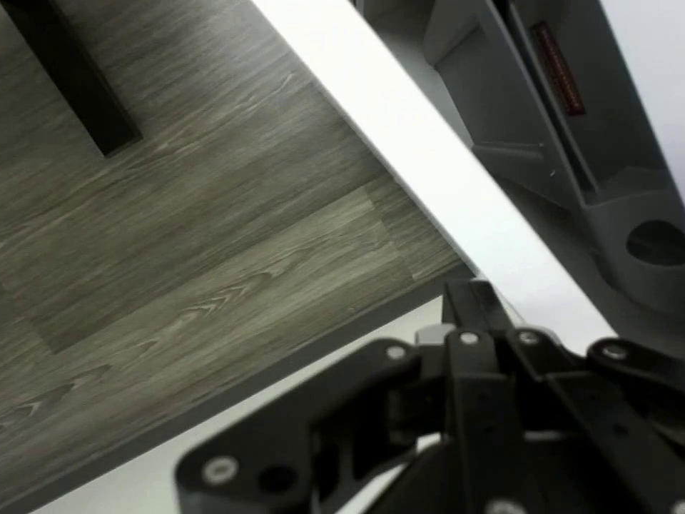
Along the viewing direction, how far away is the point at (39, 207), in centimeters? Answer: approximately 97.8 cm
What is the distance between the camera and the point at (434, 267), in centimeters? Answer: approximately 101.8 cm
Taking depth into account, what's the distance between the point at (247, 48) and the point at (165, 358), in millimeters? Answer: approximately 602 mm
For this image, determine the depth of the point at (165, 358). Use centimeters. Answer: approximately 104.7 cm
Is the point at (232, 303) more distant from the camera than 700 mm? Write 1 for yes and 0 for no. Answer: 1
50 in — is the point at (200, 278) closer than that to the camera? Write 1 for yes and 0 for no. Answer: 1
